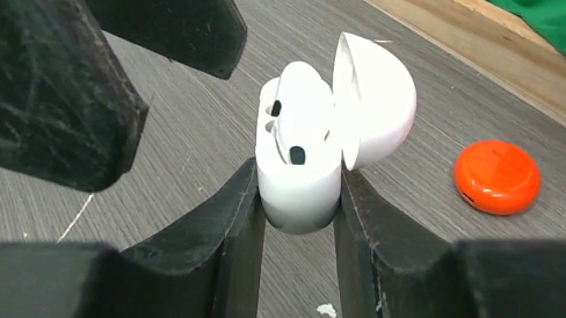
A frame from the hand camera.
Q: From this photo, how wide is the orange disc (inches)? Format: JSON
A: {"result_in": 1.9}
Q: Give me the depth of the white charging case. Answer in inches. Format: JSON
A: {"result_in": 4.1}
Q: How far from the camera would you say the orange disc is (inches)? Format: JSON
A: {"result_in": 10.5}
